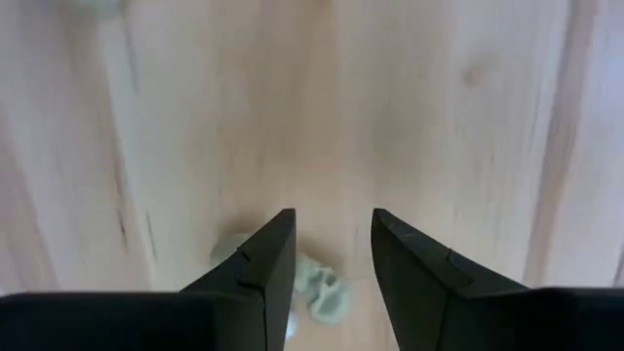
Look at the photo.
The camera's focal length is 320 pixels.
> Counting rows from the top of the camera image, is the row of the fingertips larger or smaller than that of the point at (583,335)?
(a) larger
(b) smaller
(b)
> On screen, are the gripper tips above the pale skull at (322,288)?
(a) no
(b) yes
(b)
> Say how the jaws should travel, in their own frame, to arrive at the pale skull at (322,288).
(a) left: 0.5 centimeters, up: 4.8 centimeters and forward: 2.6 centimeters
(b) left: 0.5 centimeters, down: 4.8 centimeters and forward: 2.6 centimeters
(b)
